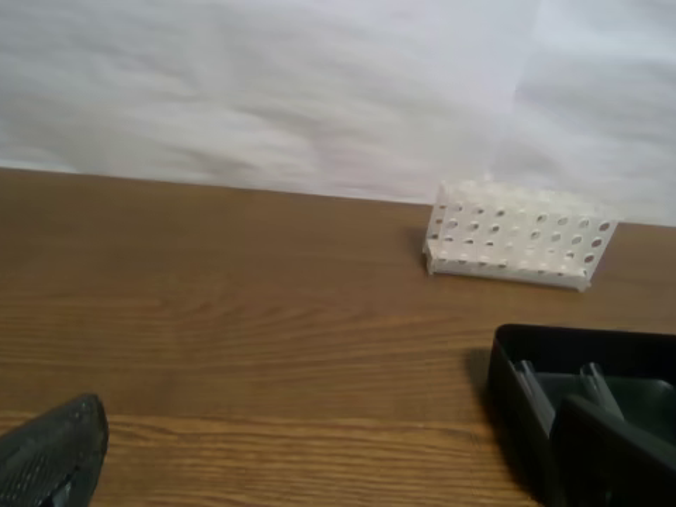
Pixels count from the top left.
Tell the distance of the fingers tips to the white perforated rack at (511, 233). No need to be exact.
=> 0.43 m
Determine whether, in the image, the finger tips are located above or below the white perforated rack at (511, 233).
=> below
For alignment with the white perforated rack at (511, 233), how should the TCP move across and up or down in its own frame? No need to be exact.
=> right: 0.18 m, then down: 0.12 m
